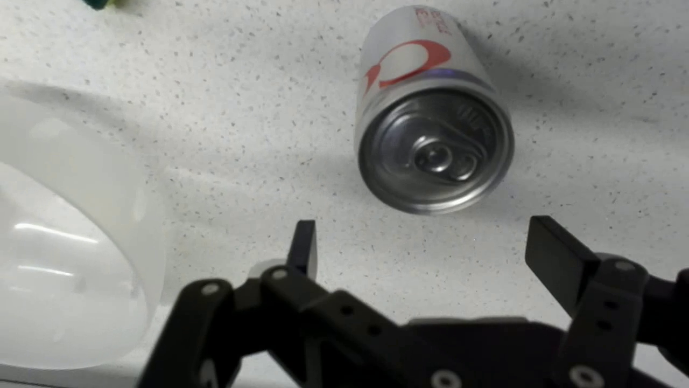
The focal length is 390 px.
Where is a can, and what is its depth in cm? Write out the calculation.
Location: (434, 136)
Endpoints: (355, 150), (487, 76)
Size in the image = √((487 - 355)² + (150 - 76)²) = 151 px
Physical size ≈ 5.1 cm
Distance from the camera = focal length · physical size / size in the image = 390 · 5.1 / 151 = 13.2 cm
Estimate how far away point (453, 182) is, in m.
0.143
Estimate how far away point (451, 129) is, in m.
0.132
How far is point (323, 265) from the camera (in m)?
0.329
